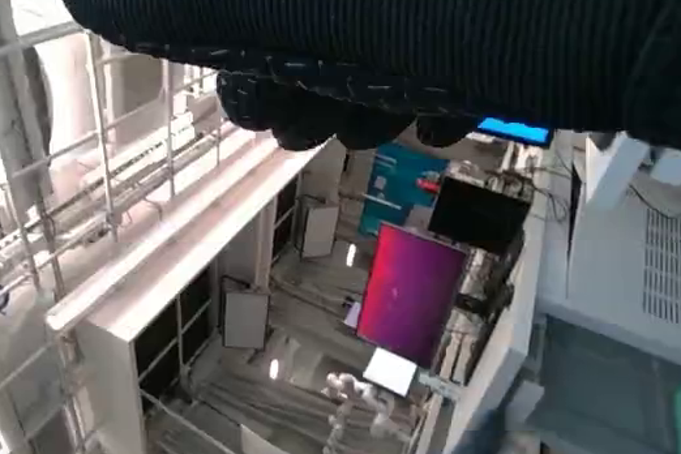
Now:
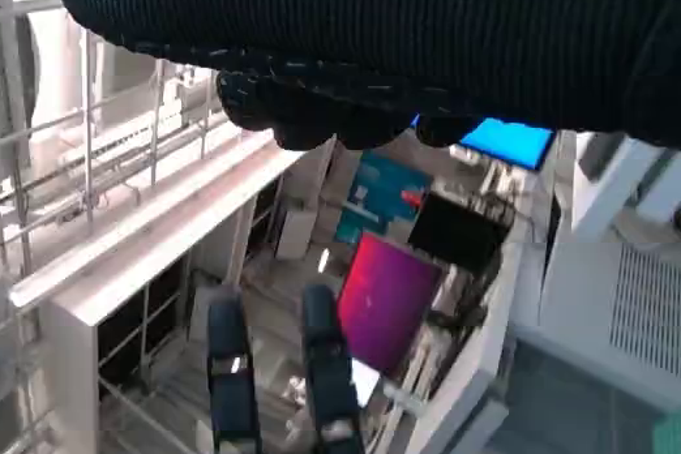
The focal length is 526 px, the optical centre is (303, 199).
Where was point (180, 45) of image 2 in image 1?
on the gripper
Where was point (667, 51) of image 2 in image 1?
on the gripper
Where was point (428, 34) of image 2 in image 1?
on the gripper
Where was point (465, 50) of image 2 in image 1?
on the gripper
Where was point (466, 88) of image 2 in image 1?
on the gripper
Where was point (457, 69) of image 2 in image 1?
on the gripper
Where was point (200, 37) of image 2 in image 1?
on the gripper
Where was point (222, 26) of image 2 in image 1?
on the gripper
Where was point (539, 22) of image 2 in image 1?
on the gripper
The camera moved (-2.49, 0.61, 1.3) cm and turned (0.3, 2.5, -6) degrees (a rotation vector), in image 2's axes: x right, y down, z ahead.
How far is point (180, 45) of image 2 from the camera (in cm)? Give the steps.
Match in image 1: it moves with the camera, so can't triangulate
Estimated depth: about 7.6 cm
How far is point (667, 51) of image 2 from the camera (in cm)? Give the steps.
Match in image 1: it moves with the camera, so can't triangulate
Estimated depth: about 5.1 cm
